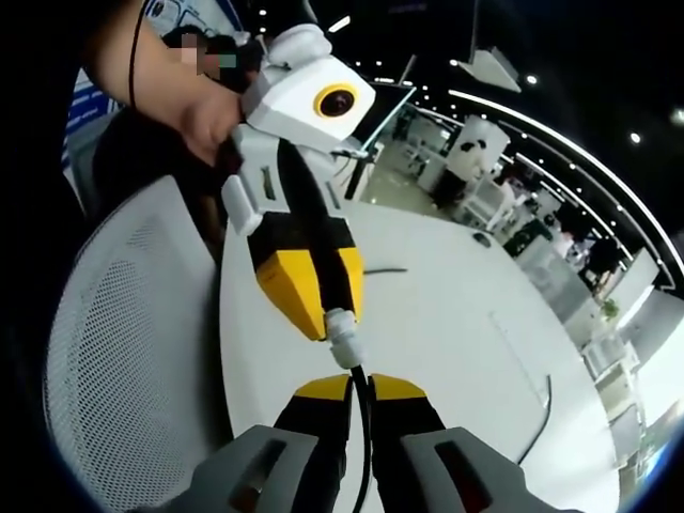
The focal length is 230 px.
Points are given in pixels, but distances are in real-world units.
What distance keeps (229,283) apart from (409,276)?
14.20 inches

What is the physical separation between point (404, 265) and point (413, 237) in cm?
15.9

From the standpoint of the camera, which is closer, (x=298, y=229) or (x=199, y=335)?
(x=298, y=229)

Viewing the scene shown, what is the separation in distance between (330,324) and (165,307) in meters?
0.22

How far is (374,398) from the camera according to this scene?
0.08 meters

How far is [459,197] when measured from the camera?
3119 mm

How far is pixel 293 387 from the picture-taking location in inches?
9.17

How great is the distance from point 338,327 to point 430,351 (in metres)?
0.30

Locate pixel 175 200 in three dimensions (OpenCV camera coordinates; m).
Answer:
(-0.233, -0.086, 0.223)

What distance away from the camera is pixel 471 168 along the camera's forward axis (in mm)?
2836

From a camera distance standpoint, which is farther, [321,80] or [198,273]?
[198,273]

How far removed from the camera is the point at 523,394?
1.063ft

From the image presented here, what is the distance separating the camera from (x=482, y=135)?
12.036 ft

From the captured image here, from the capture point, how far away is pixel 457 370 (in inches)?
13.08

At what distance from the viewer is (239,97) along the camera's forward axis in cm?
10.9

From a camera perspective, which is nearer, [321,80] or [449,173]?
[321,80]

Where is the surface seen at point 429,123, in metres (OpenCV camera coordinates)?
(1.801, -3.306, 4.296)

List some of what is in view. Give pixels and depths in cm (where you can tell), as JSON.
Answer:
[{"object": "cable", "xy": [364, 413]}, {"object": "gland", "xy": [342, 330], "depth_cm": 10.9}]
